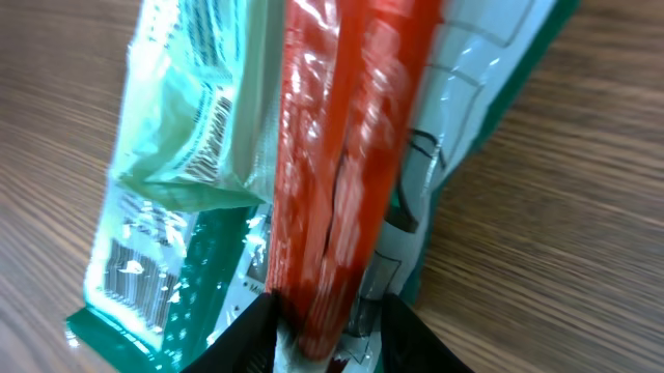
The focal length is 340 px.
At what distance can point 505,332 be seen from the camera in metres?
0.095

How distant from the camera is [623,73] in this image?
3.01 inches

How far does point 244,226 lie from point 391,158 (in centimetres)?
6.7

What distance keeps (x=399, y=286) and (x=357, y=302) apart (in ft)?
0.040

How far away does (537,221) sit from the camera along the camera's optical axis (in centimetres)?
8.8

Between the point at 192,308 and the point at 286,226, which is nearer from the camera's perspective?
the point at 286,226

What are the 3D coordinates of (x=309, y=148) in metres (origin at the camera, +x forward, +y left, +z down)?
(0.075, 0.004, -0.008)

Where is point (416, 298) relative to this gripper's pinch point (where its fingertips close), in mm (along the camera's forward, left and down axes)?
(9, -27, 0)

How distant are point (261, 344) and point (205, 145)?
0.172 ft

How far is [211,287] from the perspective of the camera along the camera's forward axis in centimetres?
12.6

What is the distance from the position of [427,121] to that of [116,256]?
137 millimetres

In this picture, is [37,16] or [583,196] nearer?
[583,196]

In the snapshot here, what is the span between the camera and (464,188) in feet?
0.311

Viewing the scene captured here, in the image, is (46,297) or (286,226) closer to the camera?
(286,226)

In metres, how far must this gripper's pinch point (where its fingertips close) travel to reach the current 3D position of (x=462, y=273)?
0.040

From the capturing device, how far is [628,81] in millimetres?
76

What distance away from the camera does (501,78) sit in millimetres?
75

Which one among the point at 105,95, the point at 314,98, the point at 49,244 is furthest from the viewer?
the point at 49,244

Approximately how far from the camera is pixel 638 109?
0.076 m

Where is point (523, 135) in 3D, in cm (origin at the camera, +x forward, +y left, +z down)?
(8.7, -5.1, -1.3)

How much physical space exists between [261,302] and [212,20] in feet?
0.229

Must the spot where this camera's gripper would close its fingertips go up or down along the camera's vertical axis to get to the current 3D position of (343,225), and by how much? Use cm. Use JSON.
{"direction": "up", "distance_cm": 2.6}

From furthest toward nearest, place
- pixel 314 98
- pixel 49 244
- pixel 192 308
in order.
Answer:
pixel 49 244
pixel 192 308
pixel 314 98

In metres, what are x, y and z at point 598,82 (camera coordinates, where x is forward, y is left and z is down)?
(0.079, -0.064, -0.024)

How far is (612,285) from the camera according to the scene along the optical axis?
0.082m

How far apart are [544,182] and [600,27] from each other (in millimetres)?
38

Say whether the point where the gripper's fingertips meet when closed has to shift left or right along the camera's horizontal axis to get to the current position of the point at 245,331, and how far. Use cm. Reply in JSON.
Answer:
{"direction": "left", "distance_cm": 1.7}
